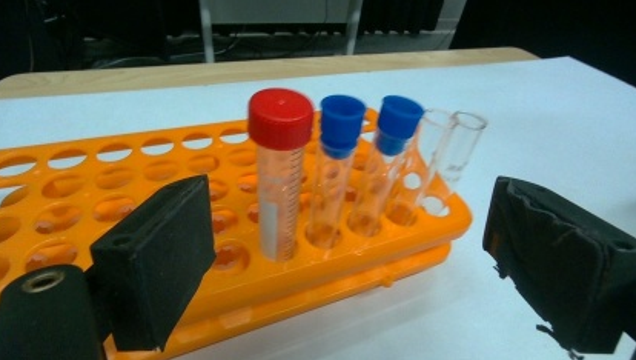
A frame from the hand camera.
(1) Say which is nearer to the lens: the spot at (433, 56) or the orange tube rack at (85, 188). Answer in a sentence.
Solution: Of the spot at (433, 56) and the orange tube rack at (85, 188), the shallower in depth is the orange tube rack at (85, 188).
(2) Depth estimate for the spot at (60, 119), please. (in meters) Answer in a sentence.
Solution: From the viewpoint of this photo, the spot at (60, 119) is 0.28 m away.
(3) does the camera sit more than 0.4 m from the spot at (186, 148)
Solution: nope
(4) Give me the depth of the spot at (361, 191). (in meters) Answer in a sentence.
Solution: The spot at (361, 191) lies at roughly 0.15 m from the camera.
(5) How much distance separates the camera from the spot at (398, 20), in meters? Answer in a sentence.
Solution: The range from the camera to the spot at (398, 20) is 2.34 m.
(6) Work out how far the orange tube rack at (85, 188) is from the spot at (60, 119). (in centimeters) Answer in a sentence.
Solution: The segment joining the orange tube rack at (85, 188) and the spot at (60, 119) has a length of 16 cm.
